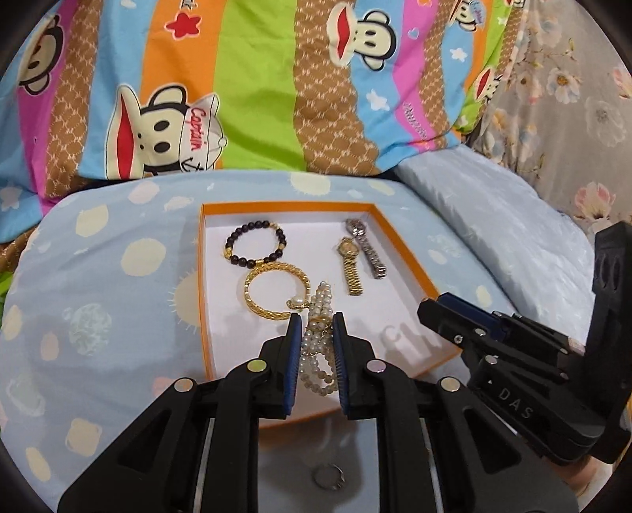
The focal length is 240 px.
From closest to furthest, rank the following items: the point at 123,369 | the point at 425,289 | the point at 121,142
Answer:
the point at 123,369 → the point at 425,289 → the point at 121,142

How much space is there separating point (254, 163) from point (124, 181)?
8.98 inches

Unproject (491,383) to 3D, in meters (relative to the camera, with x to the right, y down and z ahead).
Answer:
(0.077, 0.056, 0.074)

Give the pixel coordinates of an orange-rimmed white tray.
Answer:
(204, 276)

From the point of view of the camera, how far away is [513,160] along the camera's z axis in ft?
2.56

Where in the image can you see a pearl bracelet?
(318,339)

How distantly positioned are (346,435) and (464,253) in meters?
0.32

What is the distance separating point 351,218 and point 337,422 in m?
0.23

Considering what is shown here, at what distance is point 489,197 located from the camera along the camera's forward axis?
46.5 cm

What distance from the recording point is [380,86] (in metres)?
0.46

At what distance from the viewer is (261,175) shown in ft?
1.06

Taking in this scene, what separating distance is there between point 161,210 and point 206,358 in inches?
7.80

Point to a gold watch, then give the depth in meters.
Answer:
(350, 266), 0.249 meters

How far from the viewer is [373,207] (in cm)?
29.8

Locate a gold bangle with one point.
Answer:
(277,290)

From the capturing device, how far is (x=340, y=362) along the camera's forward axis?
8.3cm

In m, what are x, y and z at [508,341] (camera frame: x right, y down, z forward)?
(0.133, 0.059, 0.120)

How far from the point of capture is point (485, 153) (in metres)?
0.89

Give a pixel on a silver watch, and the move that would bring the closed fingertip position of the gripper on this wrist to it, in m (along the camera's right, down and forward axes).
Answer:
[365,249], offset (0.057, -0.043, 0.141)

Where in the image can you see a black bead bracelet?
(256,247)

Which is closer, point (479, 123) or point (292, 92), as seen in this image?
point (292, 92)

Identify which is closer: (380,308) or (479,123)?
(380,308)

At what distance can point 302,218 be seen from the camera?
0.28m
